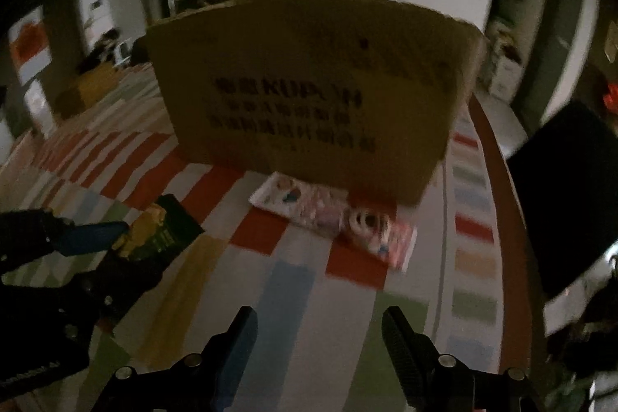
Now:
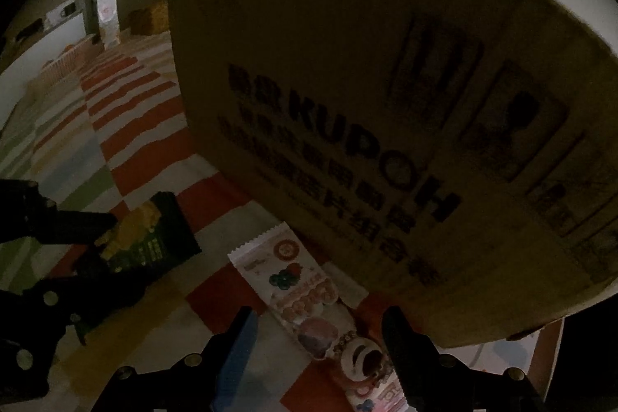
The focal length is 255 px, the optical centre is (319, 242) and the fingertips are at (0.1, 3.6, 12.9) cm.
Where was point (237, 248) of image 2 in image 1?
[253, 194]
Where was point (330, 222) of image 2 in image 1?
[304, 149]
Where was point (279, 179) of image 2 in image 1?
[265, 138]
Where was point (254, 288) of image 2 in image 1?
[275, 211]
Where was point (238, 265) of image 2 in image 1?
[258, 204]
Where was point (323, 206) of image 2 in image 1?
[298, 138]
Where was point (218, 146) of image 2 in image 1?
[212, 142]
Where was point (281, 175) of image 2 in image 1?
[266, 133]
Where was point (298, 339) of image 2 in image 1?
[317, 226]
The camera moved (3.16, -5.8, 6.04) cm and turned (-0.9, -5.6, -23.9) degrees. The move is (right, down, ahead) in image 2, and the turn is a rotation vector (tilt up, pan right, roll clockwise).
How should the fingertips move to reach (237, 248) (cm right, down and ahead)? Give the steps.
Same point in image 1: (253, 194)
Lens distortion: small
Corrected for the turn = (253, 194) rotated by (0.9, 5.6, 23.9) degrees = (304, 173)
Disparity in y = 173 - 248 = -75 px
Pixels from centre = 173 - 242 = -69 px
Depth = (focal length * move down - pixels from centre * move ahead) / disparity = (255 * (-5.8) - (-69) * 6.04) / (-75) = (-1479 - (-416.76)) / (-75) = -1062.24 / (-75) = 14.2 cm
Right of the camera ~ -4.7 cm
Down from the camera ~ 0.3 cm
From the fingertips = (right, down, depth) - fingertips = (-4.7, 0.3, 14.2) - (0.1, 3.6, 12.9) = (-4.8, -3.3, 1.3) cm
Between the fingers? no
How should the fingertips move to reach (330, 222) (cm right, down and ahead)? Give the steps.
Same point in image 1: (304, 149)
Lens distortion: too large to triangulate
Depth ~ 11.6 cm
Right of the camera = (x - centre x) * depth / focal length = (330 - 319) * 11.6 / 255 = 0.5 cm
Down from the camera = (y - centre y) * depth / focal length = (222 - 242) * 11.6 / 255 = -0.9 cm
From the fingertips = (right, down, depth) - fingertips = (0.5, -0.9, 11.6) - (0.1, 3.6, 12.9) = (0.4, -4.5, -1.3) cm
Between the fingers? no
